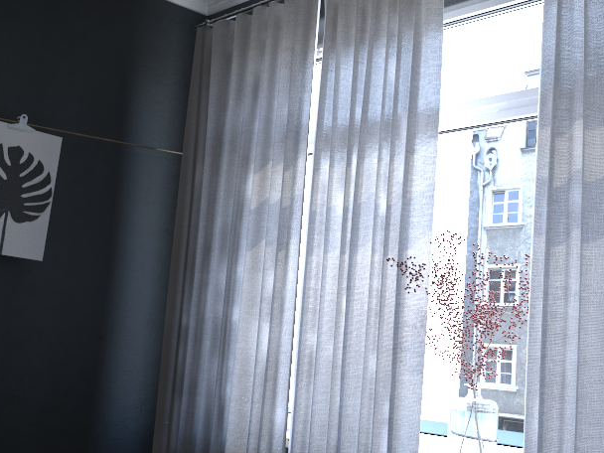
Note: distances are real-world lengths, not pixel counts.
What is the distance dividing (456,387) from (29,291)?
196cm

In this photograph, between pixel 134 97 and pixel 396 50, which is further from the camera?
pixel 134 97

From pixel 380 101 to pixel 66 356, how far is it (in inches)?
75.1

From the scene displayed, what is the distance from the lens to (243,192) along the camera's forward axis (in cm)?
404

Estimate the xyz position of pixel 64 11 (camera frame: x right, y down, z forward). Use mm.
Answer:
(-1121, -1017, 4229)

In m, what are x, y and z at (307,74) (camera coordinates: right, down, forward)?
(0.02, -0.66, 3.84)

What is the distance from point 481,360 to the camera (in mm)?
3355

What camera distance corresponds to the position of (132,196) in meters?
4.42

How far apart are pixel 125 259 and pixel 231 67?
3.53 feet

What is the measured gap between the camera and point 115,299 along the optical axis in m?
4.33

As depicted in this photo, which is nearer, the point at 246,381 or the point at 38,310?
the point at 246,381

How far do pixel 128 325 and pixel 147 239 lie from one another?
0.43m

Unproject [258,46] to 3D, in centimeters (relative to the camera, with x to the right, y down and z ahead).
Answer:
(-20, -83, 408)

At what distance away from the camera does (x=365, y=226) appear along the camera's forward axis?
11.0 ft

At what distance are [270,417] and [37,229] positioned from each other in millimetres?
1339

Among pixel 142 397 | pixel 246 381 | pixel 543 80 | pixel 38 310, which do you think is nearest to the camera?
pixel 543 80

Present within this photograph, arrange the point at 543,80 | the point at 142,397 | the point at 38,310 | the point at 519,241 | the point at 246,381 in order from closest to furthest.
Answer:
the point at 543,80 → the point at 519,241 → the point at 246,381 → the point at 38,310 → the point at 142,397

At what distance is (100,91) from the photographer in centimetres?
434

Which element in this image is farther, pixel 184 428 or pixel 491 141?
pixel 184 428

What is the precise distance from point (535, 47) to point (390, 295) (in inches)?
44.6

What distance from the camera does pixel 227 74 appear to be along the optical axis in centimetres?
428

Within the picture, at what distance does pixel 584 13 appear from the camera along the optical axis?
2737 millimetres

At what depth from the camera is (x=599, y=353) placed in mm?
2542
